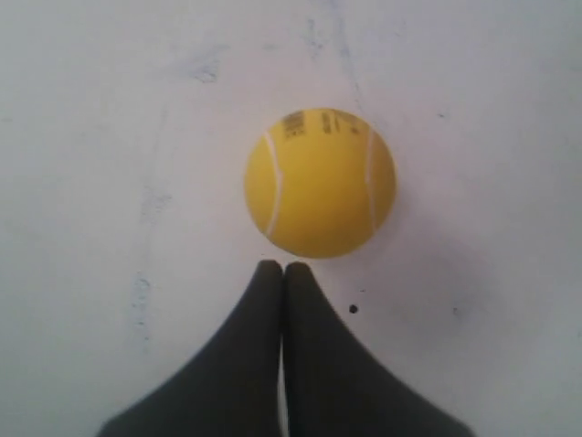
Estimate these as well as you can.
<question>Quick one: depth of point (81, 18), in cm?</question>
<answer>Estimated at 19.2 centimetres.</answer>
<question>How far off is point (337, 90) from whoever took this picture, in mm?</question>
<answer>Somewhere near 205 millimetres.</answer>
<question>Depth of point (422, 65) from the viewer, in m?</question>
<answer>About 0.208 metres.</answer>
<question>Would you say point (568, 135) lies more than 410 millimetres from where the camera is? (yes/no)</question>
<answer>no</answer>
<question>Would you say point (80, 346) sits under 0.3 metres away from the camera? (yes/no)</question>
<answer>yes</answer>
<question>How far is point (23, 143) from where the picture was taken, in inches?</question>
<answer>Looks like 7.6 inches.</answer>
